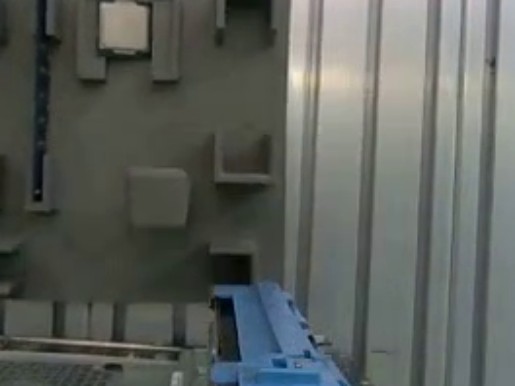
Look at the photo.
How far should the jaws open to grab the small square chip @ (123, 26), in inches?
1.3
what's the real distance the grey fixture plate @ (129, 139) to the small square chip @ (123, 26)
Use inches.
2.9
